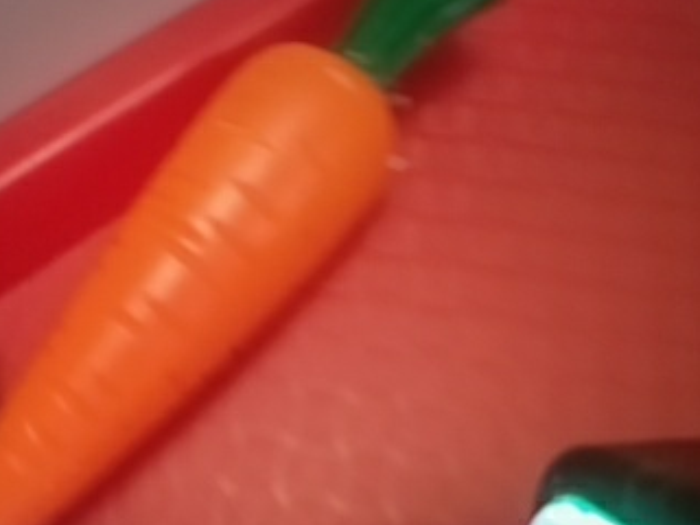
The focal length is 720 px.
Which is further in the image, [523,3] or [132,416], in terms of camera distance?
[523,3]

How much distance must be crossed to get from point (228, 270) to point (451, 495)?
1.97 inches

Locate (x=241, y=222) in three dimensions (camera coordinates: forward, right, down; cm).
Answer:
(10.7, -1.6, -0.6)

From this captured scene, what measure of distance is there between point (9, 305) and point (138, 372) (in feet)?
0.112

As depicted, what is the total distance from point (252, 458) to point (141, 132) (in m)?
0.058

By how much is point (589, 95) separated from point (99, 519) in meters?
0.116

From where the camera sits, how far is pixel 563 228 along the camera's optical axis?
0.132 meters

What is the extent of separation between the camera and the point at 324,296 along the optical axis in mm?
125

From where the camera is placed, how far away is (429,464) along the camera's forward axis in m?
0.116

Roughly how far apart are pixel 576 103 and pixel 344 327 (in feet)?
0.205

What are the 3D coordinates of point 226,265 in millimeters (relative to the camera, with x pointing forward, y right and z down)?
(107, -18, 0)

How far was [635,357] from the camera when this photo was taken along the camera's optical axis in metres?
0.124

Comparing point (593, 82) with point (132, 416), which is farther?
point (593, 82)

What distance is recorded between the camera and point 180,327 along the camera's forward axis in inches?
4.10

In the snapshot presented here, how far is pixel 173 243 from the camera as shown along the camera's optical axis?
10.5 cm

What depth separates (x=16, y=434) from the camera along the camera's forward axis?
0.098m

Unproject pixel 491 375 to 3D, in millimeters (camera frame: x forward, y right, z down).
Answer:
(121, 23, 19)

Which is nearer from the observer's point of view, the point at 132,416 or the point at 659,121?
the point at 132,416

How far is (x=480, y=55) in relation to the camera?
14.4cm

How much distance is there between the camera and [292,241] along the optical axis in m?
0.111

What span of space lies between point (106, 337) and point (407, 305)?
0.051 m
